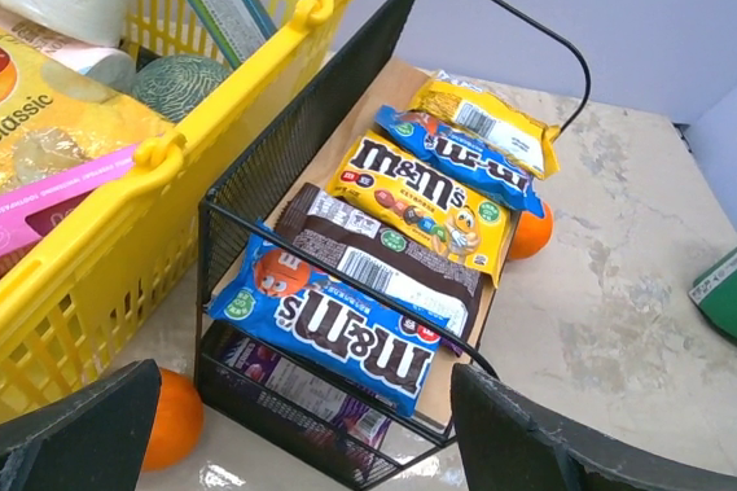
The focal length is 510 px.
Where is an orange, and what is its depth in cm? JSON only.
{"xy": [180, 412], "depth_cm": 34.7}
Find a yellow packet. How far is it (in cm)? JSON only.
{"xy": [442, 214], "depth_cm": 33.3}
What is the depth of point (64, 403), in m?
0.105
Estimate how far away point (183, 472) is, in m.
0.383
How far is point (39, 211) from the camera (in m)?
0.291
